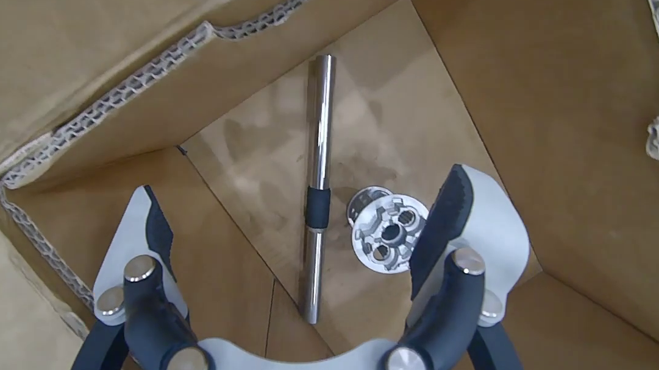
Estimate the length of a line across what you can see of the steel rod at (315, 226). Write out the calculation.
Actual size ≈ 25.0 cm
Edge pixels: (311, 324), (323, 54)
Size in the image = √((323 − 311)² + (324 − 54)²) = 270 px
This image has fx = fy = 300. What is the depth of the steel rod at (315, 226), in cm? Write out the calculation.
Distance = focal length × actual size ÷ size in the image = 300 × 25.0 ÷ 270 = 27.8 cm
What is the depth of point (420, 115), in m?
0.280
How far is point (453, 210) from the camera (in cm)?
9.0
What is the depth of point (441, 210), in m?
0.096
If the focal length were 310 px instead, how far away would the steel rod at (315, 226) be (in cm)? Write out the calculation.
Distance = focal length × actual size ÷ size in the image = 310 × 25.0 ÷ 270 = 28.7 cm
